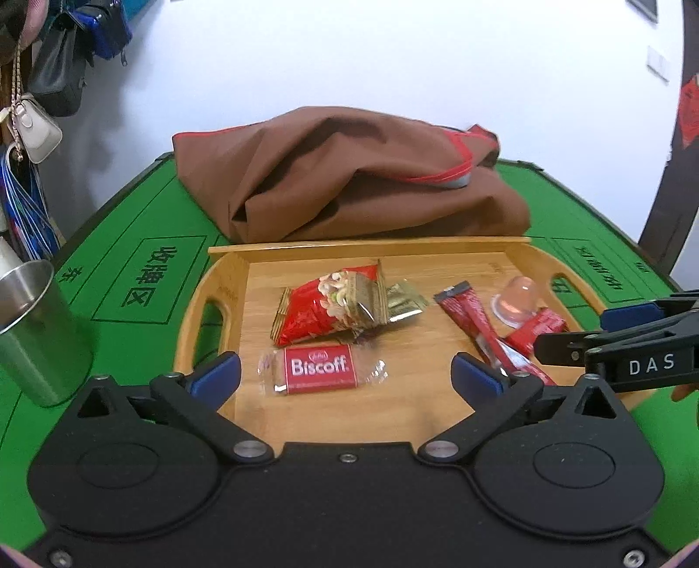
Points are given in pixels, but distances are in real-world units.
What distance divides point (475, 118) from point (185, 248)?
2.410 ft

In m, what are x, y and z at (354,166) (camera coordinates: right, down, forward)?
(0.006, -0.095, 0.275)

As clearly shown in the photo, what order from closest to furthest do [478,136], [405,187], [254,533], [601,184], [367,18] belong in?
1. [254,533]
2. [405,187]
3. [478,136]
4. [367,18]
5. [601,184]

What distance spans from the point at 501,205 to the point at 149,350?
38.3cm

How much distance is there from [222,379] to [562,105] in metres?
1.027

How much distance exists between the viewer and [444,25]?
574 millimetres

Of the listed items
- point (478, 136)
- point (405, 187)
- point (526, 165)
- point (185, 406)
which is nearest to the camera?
point (185, 406)

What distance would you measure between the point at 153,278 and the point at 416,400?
0.291 meters

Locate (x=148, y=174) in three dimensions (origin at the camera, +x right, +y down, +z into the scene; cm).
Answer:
(-41.8, -21.2, 56.9)

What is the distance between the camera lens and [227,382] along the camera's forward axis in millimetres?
121

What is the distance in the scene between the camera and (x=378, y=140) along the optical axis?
1.134 ft

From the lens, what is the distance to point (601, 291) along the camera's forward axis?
13.09 inches

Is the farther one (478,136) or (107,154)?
(107,154)

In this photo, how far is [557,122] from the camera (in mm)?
721

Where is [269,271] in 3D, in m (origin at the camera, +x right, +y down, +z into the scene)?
(-0.076, -0.003, 0.311)

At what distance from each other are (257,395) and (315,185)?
188 millimetres

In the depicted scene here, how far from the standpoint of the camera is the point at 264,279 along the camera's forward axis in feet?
0.989

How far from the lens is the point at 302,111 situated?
43.4 centimetres

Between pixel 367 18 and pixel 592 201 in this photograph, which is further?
pixel 592 201

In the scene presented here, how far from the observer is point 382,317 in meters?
0.219

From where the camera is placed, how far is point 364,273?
24.2 cm

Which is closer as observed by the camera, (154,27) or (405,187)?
(405,187)

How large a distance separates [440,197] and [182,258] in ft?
0.967
